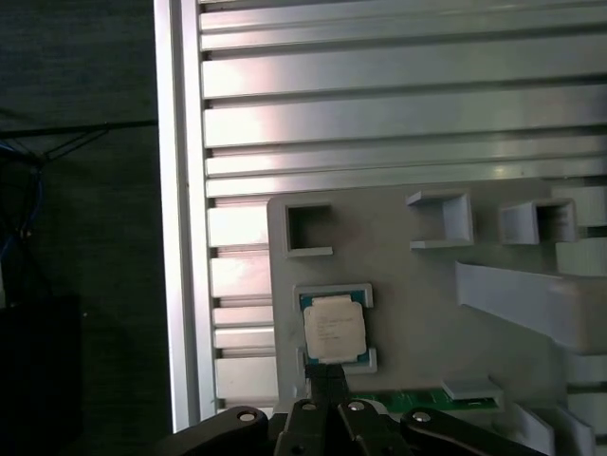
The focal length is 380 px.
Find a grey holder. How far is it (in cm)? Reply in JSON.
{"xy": [448, 209], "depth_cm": 27.5}
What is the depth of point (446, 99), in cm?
29.5
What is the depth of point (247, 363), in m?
0.296
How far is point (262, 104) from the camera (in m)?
0.304
